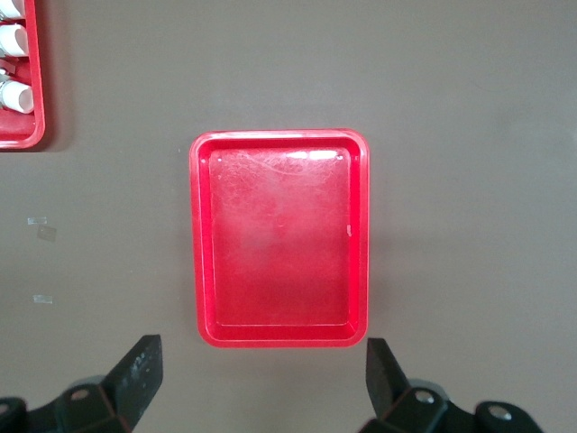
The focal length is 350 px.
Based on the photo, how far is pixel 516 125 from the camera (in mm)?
525

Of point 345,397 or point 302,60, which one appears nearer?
point 302,60

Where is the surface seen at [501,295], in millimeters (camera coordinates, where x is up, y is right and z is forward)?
(-125, 339, 556)

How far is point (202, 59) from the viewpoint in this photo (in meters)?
0.53

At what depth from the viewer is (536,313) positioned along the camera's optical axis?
1.832 feet

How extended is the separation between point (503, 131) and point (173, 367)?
2.136 ft

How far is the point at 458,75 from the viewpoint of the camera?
0.52m

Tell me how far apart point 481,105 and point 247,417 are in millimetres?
632

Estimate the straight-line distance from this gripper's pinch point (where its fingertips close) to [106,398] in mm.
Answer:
72

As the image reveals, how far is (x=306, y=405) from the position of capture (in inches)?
23.15

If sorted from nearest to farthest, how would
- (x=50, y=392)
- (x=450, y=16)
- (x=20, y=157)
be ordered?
(x=450, y=16) → (x=20, y=157) → (x=50, y=392)

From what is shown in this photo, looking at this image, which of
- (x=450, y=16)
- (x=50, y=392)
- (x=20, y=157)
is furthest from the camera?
(x=50, y=392)

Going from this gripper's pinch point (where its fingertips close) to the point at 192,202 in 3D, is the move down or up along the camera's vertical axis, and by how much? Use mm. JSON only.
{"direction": "up", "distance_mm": 83}

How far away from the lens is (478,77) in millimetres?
519

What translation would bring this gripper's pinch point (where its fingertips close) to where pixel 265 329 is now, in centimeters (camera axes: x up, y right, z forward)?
(-12.1, -3.0, 40.0)

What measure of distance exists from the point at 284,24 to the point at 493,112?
1.121 ft

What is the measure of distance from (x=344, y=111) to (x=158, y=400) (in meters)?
0.57

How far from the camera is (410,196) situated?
542 millimetres

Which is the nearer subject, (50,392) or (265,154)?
(265,154)

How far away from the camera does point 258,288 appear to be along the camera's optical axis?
1.850 feet

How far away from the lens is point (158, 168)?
54.7 cm

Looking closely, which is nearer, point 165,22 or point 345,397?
point 165,22

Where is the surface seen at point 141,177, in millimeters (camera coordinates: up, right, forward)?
(64, -237, 549)

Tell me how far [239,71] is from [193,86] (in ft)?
0.24

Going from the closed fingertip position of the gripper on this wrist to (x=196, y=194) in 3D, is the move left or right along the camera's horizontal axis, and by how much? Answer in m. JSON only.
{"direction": "left", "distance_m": 0.129}

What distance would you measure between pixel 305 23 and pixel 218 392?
1.995ft

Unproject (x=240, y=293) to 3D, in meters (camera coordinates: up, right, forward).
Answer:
(-0.123, -0.082, 0.566)
